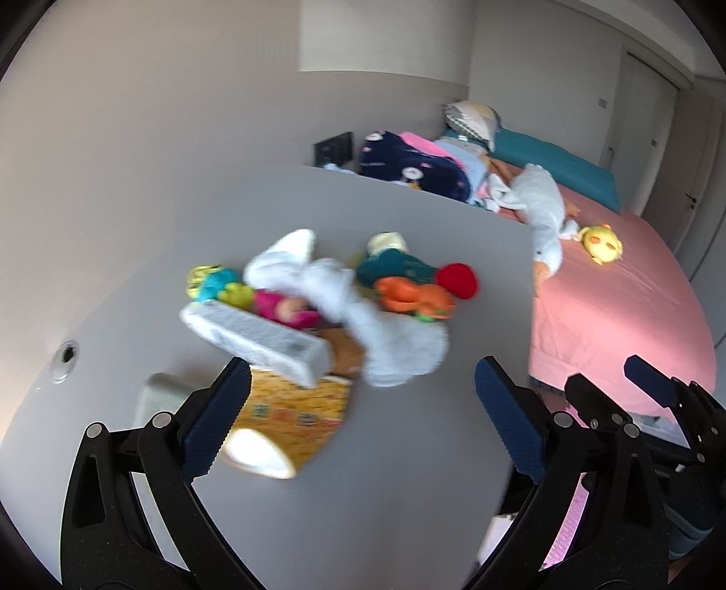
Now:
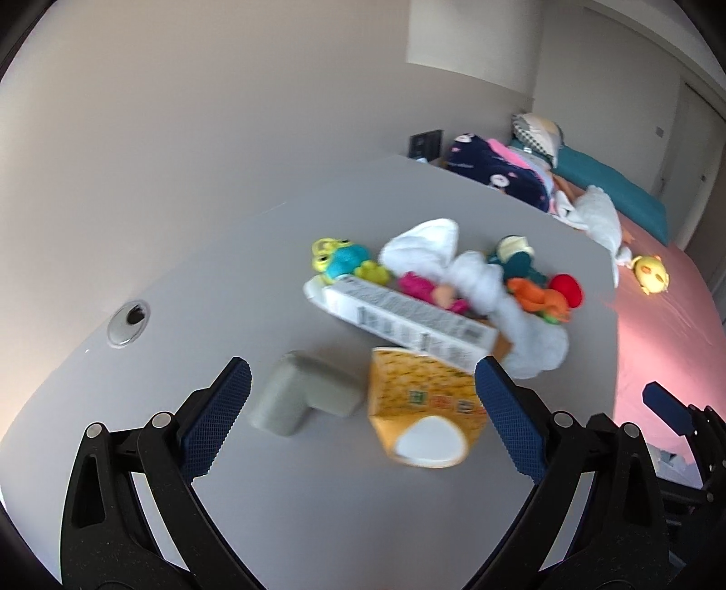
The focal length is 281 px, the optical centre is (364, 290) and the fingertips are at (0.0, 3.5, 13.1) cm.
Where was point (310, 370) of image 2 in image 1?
[162, 389]
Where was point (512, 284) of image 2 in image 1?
[382, 284]
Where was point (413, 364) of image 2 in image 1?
[258, 379]
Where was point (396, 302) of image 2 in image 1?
[239, 321]
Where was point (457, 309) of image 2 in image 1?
[296, 322]
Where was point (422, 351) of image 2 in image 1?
[266, 366]
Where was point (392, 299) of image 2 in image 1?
[237, 319]
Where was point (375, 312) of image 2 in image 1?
[222, 333]
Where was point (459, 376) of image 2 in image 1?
[300, 389]
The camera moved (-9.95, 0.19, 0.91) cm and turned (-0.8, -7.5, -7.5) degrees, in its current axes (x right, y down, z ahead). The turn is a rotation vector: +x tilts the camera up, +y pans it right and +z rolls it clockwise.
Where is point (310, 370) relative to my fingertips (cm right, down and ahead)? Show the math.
In image 1: (162, 389)
Lens distortion: too large to triangulate
Depth by eye ≈ 16.2 cm
Right of the camera ≈ -3.2 cm
Down from the camera ≈ 4.8 cm
Offset = (right, down, depth) - fingertips = (-3.2, 4.8, 16.2) - (0.0, 3.5, 13.1) = (-3.2, 1.3, 3.1) cm
If I closed now, would that point be between the fingertips? no
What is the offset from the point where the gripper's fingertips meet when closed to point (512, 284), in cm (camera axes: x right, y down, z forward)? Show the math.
In image 1: (382, 284)
Lens distortion: too large to triangulate
Depth by eye ≈ 25.9 cm
Right of the camera ≈ 15.3 cm
Down from the camera ≈ -0.6 cm
Offset = (right, down, depth) - fingertips = (15.3, -0.6, 25.9) - (0.0, 3.5, 13.1) = (15.3, -4.1, 12.8) cm
If I closed now, would that point be between the fingertips? no
